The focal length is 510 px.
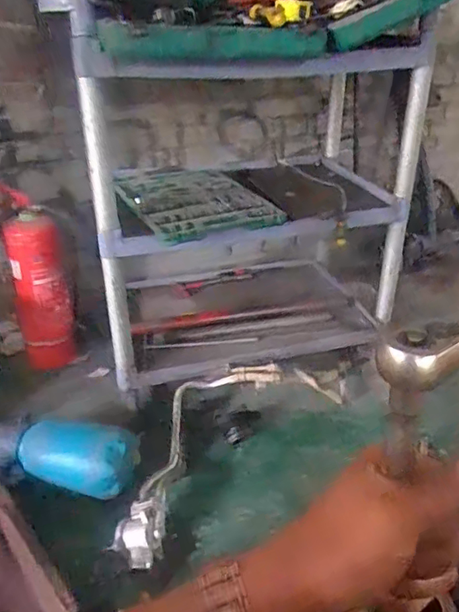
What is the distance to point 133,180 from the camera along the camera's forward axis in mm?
1213

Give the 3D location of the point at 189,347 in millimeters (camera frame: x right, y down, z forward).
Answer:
(-94, 96, 1208)

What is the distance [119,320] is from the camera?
108.9cm

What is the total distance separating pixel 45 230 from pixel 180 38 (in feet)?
1.917

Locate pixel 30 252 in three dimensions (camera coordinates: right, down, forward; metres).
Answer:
(-0.467, -0.127, 1.211)

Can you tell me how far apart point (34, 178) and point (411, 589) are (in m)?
1.332

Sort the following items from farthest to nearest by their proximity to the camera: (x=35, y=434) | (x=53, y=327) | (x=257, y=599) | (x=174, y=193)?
(x=53, y=327) → (x=174, y=193) → (x=35, y=434) → (x=257, y=599)

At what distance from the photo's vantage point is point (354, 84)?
51.66 inches

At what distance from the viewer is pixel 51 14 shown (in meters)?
0.799

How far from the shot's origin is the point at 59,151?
4.146 ft

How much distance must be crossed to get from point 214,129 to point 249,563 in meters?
1.306

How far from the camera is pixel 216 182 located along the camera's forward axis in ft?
3.737

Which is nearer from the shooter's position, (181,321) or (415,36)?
(415,36)

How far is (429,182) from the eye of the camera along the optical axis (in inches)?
56.16

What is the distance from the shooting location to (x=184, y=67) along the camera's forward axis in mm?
870

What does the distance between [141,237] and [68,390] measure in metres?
0.538

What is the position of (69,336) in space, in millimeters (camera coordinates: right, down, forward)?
(-401, 74, 1298)

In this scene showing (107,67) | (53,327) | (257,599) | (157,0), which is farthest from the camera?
(53,327)

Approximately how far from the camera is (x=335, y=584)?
232mm

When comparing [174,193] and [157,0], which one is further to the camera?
[174,193]

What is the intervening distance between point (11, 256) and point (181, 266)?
18.09 inches

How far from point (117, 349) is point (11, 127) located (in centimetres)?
57.7

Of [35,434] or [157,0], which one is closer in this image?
[157,0]
